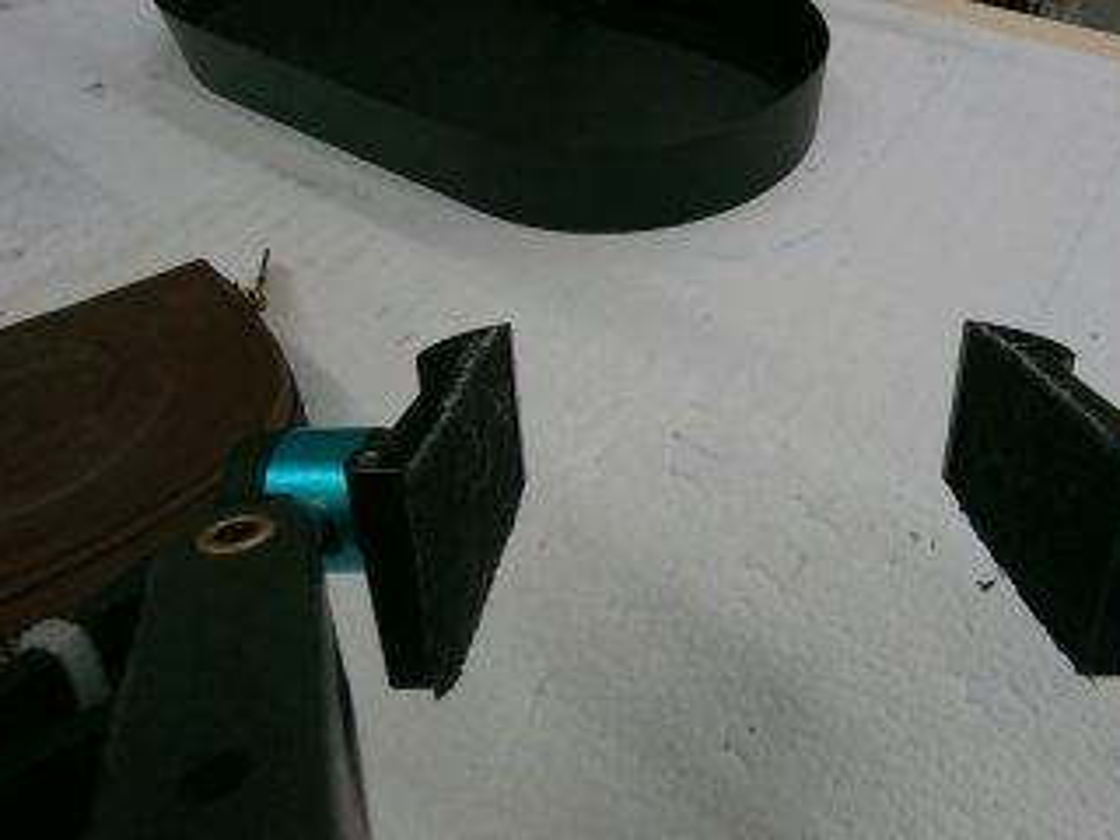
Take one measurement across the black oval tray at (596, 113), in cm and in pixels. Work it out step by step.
True size ~ 20.8 cm
Edges: (264, 115), (817, 115)
Size in pixels = 817 - 264 = 553 px
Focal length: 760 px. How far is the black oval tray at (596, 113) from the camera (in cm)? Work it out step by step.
Distance from the camera = focal length * true size / size in pixels = 760 * 20.8 / 553 = 28.6 cm
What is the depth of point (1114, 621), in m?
0.078
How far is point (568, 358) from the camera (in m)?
0.207
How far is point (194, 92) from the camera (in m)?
0.308
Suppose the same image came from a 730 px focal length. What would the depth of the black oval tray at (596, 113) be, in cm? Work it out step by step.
Distance from the camera = focal length * true size / size in pixels = 730 * 20.8 / 553 = 27.5 cm
